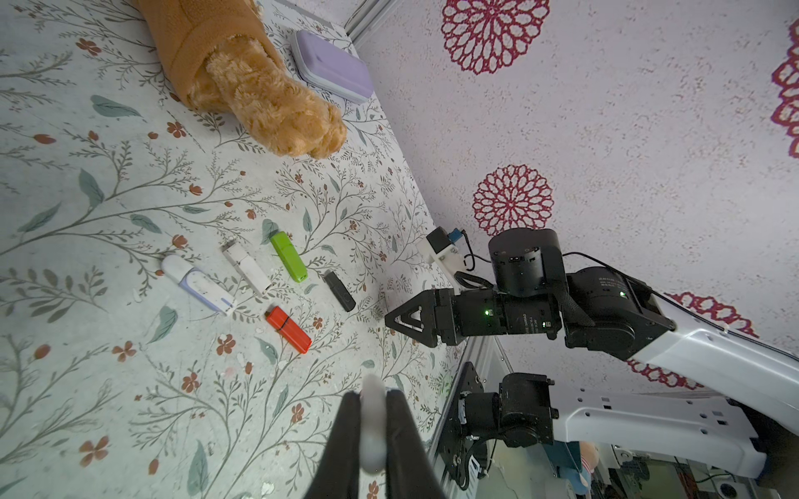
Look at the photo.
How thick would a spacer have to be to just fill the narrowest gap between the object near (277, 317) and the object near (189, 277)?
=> 4 centimeters
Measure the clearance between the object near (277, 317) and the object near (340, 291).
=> 7 centimeters
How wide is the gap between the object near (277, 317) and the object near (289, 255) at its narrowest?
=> 4 centimeters
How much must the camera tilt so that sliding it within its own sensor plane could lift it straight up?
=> 31°
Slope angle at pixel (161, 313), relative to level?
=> 0°
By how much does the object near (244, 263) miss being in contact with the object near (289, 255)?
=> 3 centimeters
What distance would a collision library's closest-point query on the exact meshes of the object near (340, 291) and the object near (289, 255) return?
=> 4 centimeters
